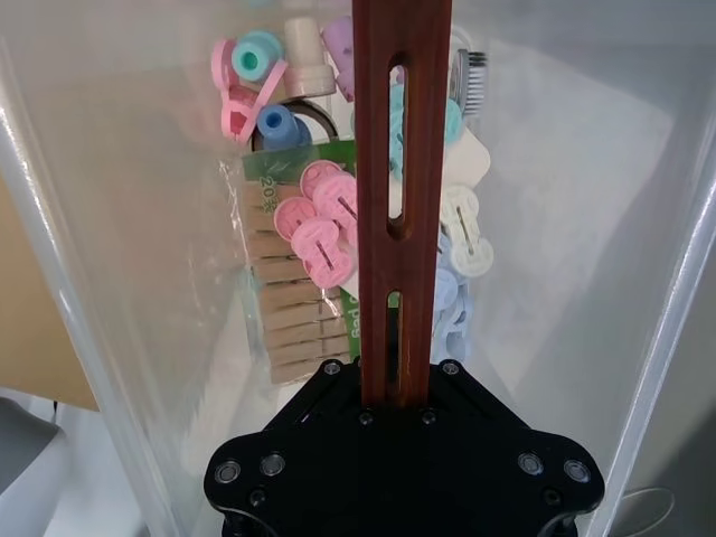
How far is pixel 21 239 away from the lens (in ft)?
1.326

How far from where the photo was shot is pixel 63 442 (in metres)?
0.516

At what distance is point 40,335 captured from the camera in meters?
0.439

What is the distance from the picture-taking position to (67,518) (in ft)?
2.090

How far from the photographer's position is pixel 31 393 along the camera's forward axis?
1.514ft

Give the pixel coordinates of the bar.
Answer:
(403, 168)

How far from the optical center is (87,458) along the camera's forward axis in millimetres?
640

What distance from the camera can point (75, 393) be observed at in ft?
1.529
